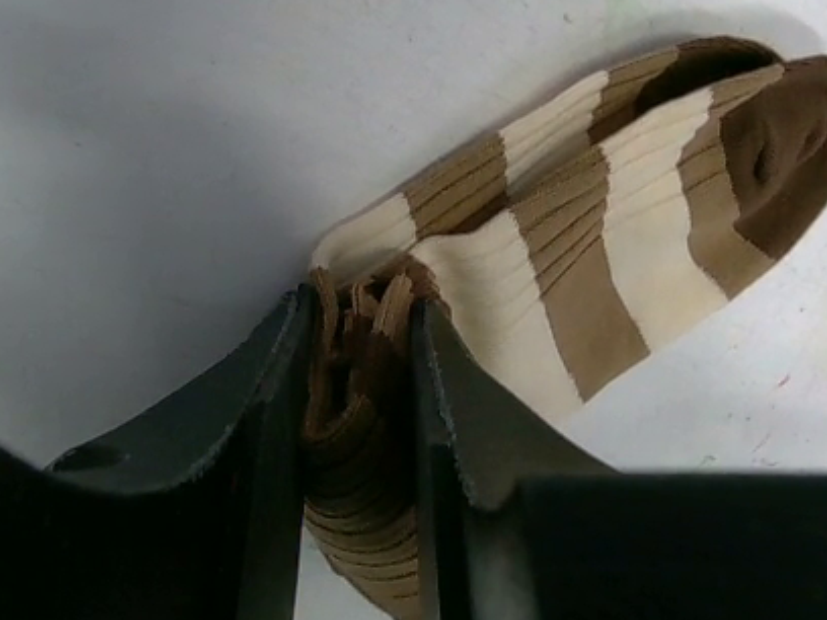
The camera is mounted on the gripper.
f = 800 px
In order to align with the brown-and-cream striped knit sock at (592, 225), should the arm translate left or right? Right.
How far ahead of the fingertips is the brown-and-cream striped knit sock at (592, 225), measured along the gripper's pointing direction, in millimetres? Approx. 27 mm.
